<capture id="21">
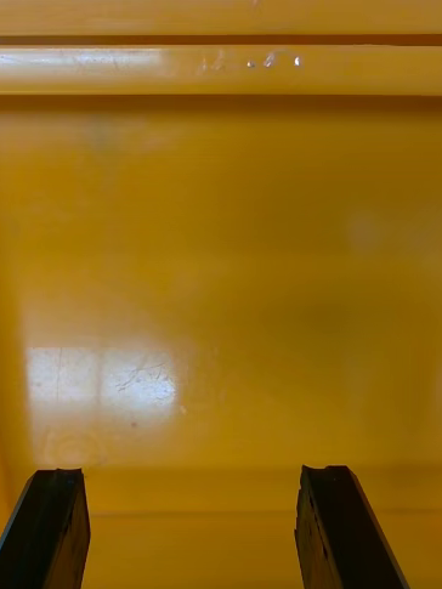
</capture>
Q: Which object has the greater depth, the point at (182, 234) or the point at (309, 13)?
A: point at (182, 234)
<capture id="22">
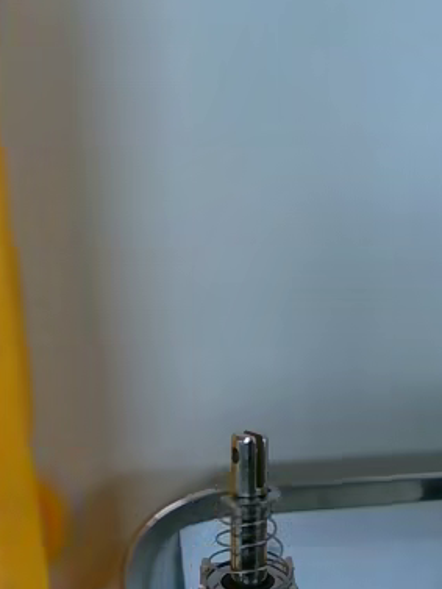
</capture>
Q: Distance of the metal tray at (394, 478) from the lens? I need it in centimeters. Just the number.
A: 24.6
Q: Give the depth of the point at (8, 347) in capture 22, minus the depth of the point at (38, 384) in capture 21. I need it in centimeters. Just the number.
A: -10.4
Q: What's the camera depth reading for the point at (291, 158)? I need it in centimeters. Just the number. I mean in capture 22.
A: 23.5
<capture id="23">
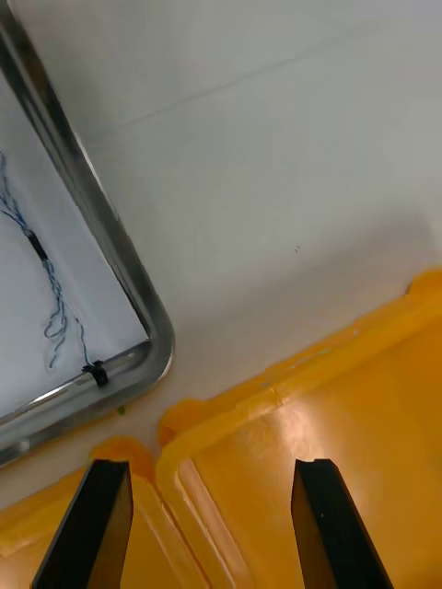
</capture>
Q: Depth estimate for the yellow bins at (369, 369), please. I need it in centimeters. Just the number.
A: 32.5
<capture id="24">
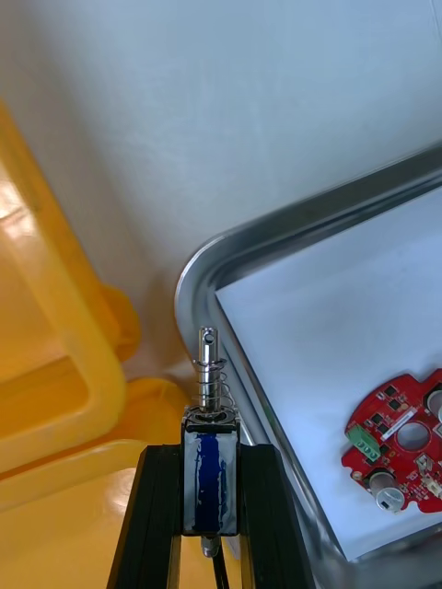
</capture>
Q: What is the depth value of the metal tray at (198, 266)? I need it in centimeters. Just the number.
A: 17.1
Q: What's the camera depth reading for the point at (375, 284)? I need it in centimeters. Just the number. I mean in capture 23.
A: 32.0
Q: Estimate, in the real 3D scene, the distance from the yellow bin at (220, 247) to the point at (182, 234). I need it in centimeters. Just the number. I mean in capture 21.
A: 2.0
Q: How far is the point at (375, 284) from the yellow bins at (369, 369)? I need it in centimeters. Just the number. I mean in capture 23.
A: 7.6
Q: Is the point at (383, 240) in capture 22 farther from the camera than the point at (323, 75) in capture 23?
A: no
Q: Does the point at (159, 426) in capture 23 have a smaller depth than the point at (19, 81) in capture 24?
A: no
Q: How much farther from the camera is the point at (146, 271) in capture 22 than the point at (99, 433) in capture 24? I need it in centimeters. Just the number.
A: 8.9
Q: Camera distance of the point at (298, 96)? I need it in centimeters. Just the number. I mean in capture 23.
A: 29.0
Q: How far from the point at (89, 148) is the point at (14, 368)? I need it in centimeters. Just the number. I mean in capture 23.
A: 16.9
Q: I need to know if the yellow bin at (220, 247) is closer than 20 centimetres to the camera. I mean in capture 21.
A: no
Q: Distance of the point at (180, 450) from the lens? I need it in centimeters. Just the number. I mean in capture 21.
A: 30.2
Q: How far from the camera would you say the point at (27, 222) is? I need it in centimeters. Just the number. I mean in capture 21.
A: 23.2
